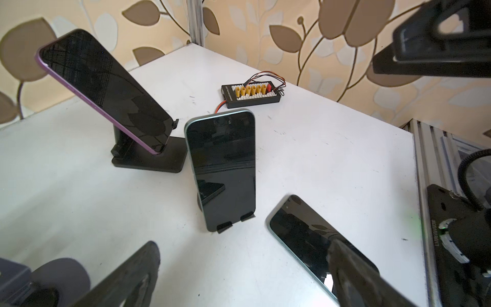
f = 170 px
(1) To set a cup down right next to the black stand at (132, 156), which side of the image should it go on, right or left?
1: right
2: left
Solution: 2
(2) In the camera's view, which way, left or right, should the purple phone be pushed to move it toward the gripper?
1: right
2: left
Solution: 1
(3) Suppose two copies of the black stand at (132, 156) slid sideways at the same speed in opposite directions. Which way, left or right, is the one that exits the photo first going?
1: left
2: right
Solution: 1
(4) If the gripper's shell got scuffed by the purple phone, which side, right or left in the camera's view, would the scuff least likely be on?
1: left
2: right
Solution: 2
